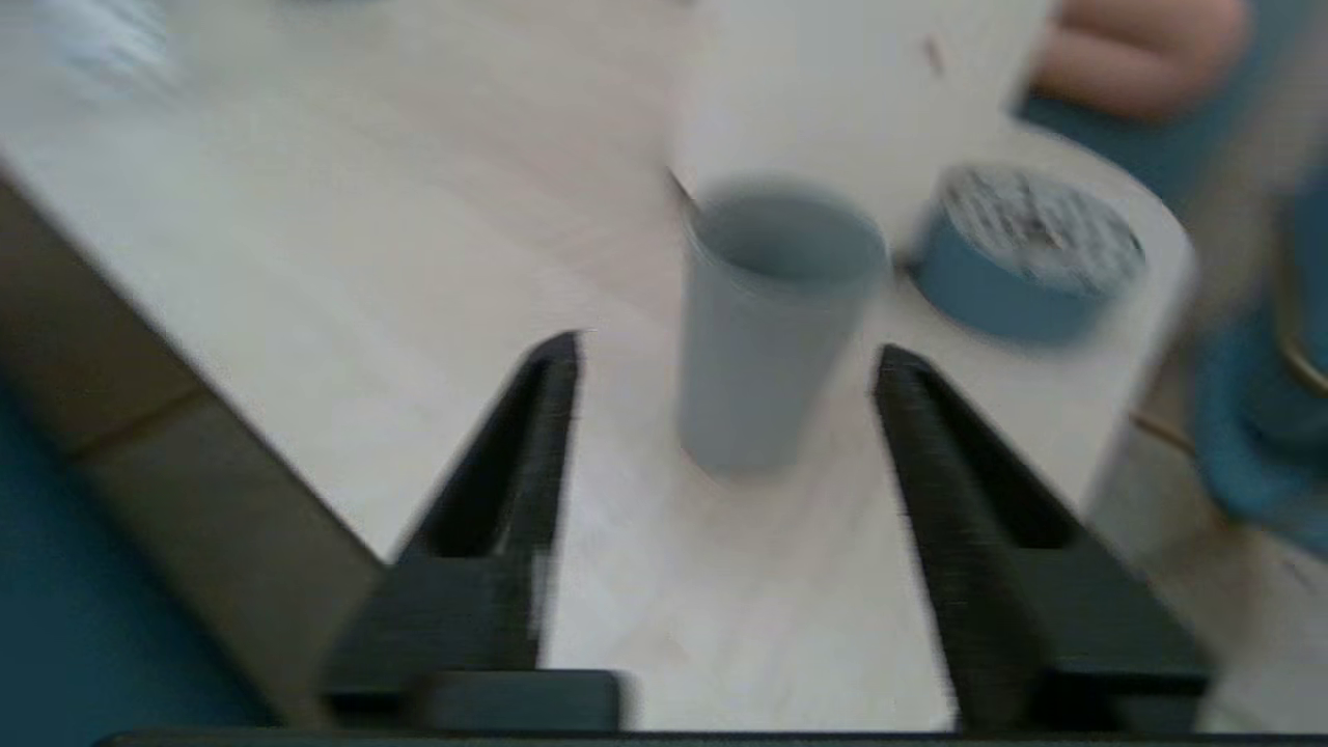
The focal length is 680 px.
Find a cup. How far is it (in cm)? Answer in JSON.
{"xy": [773, 322], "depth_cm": 25.4}
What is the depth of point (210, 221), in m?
0.454
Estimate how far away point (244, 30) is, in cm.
72.4
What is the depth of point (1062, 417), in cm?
37.8
